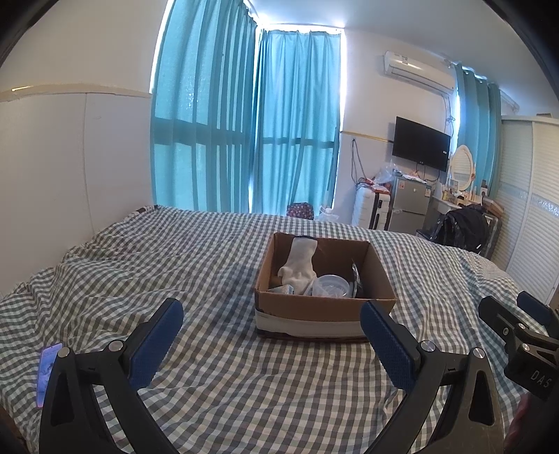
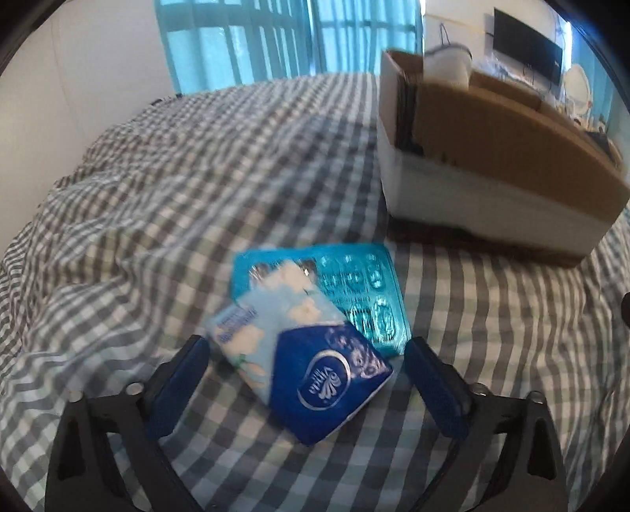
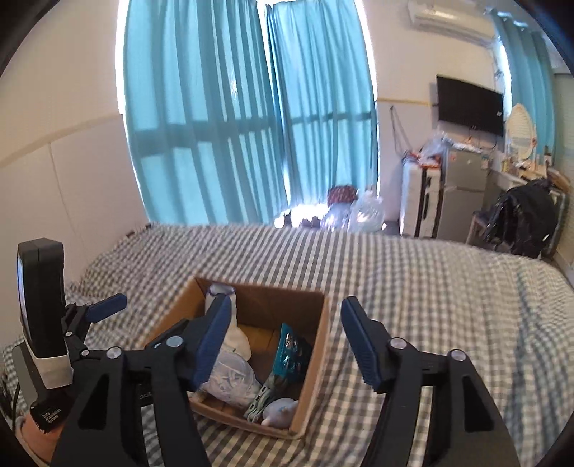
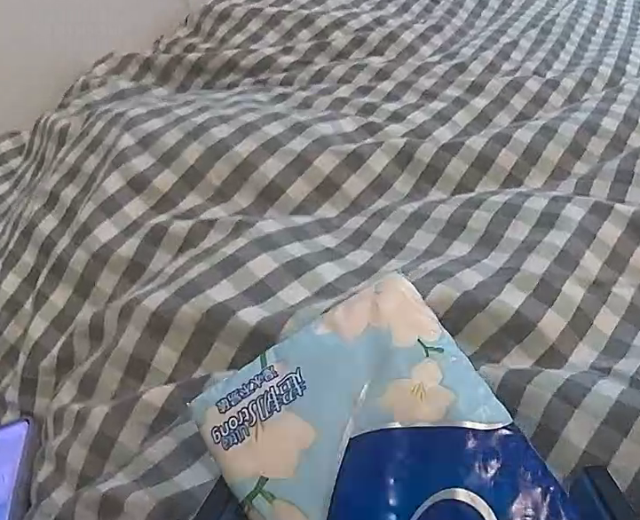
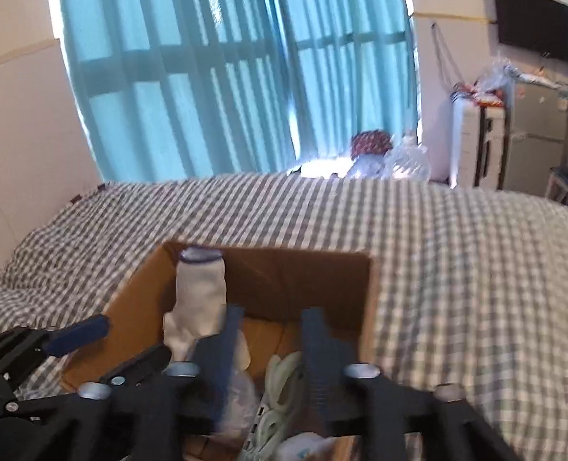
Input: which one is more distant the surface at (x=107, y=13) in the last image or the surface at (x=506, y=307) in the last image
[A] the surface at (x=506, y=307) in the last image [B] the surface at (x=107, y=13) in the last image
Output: B
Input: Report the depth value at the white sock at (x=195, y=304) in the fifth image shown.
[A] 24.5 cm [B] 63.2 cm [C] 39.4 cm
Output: A
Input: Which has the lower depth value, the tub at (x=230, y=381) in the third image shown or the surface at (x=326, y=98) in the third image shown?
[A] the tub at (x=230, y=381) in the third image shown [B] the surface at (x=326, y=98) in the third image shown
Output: A
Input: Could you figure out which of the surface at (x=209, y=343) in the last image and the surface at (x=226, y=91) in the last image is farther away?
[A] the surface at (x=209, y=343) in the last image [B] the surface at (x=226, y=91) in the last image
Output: B
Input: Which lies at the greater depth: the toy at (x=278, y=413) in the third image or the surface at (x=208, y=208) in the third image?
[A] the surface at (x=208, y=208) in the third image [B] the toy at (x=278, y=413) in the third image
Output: A
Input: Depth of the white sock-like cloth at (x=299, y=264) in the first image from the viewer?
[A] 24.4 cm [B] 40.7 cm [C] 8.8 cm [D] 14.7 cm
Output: B
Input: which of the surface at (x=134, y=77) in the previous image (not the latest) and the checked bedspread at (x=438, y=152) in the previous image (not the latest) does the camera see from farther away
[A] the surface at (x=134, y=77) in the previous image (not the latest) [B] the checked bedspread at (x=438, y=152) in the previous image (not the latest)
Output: A
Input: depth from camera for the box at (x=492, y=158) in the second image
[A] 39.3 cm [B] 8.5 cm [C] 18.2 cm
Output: B
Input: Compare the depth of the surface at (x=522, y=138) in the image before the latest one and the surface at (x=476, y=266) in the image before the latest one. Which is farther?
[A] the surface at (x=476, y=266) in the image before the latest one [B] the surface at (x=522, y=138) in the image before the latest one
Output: B
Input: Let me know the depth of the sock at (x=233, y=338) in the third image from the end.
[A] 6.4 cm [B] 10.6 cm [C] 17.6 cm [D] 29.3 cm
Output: D
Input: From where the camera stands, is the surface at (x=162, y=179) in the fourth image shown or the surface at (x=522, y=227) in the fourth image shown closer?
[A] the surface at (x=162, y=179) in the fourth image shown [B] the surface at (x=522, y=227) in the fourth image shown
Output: B
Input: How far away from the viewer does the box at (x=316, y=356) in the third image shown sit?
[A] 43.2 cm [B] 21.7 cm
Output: B
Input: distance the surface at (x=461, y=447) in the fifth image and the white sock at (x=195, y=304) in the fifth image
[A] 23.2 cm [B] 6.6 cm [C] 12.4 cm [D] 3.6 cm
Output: A
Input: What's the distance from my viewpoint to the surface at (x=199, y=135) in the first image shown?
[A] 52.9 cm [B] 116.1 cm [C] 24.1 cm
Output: B
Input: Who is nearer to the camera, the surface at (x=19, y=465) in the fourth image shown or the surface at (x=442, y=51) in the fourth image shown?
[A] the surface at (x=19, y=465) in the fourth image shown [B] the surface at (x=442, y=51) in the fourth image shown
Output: A
